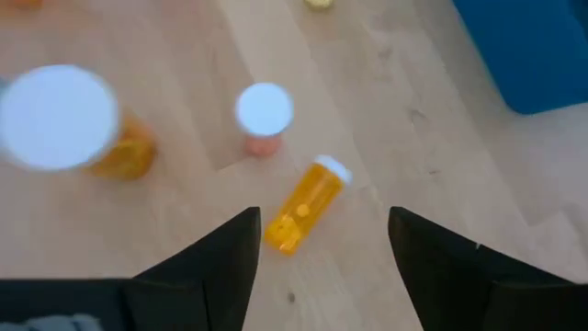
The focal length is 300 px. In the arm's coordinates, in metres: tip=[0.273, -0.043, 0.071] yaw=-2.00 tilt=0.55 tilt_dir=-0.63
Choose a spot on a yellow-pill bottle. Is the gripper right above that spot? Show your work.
Yellow-pill bottle: pixel (327, 176)
Where the gripper would land: (298, 218)
Gap right in the image ≈ 0.016 m
Gap up in the image ≈ 0.024 m
Image right, in the arm's axes = (cos(yaw), sin(yaw)) = (cos(-2.00), sin(-2.00)) = (-0.416, -0.909)
Image up, in the arm's axes = (-sin(yaw), cos(yaw)) = (0.909, -0.416)
Move = gap right · image right + gap up · image up = 0.016 · (-0.416, -0.909) + 0.024 · (0.909, -0.416) = (0.015, -0.025) m
Goal = tip + move = (0.273, -0.043) + (0.015, -0.025) = (0.288, -0.068) m
Length of the move = √(0.015² + (-0.025)²) = 0.029 m
Lined up (within 0.02 m)? 0.029 ≥ 0.02, so no
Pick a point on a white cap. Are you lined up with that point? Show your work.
White cap: pixel (58, 101)
Where the gripper would land: (298, 218)
Gap right in the image ≈ -0.107 m
Gap up in the image ≈ 0.047 m
Image right, in the arm's axes = (cos(yaw), sin(yaw)) = (cos(-2.00), sin(-2.00)) = (-0.416, -0.909)
Image up, in the arm's axes = (-sin(yaw), cos(yaw)) = (0.909, -0.416)
Move = gap right · image right + gap up · image up = -0.107 · (-0.416, -0.909) + 0.047 · (0.909, -0.416) = (0.087, 0.078) m
Goal = tip + move = (0.273, -0.043) + (0.087, 0.078) = (0.360, 0.035) m
Length of the move = √(0.087² + 0.078²) = 0.117 m
Lined up (within 0.02 m)? 0.117 ≥ 0.02, so no
